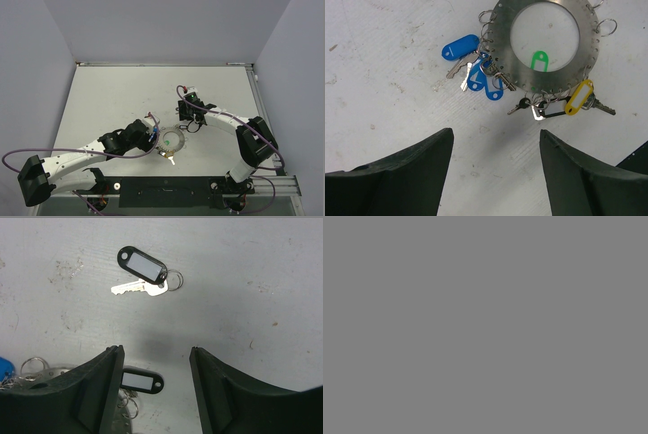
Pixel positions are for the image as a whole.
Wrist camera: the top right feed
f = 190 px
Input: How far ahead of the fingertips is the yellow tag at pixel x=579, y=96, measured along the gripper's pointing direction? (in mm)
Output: around 81 millimeters
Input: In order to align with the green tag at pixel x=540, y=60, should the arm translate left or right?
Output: right
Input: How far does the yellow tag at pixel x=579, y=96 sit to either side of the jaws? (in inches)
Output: right: 3.8 inches
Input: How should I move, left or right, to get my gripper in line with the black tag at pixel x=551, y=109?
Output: right
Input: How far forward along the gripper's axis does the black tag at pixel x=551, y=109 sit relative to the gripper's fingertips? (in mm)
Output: around 75 millimeters
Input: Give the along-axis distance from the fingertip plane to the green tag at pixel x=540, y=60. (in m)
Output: around 0.119 meters
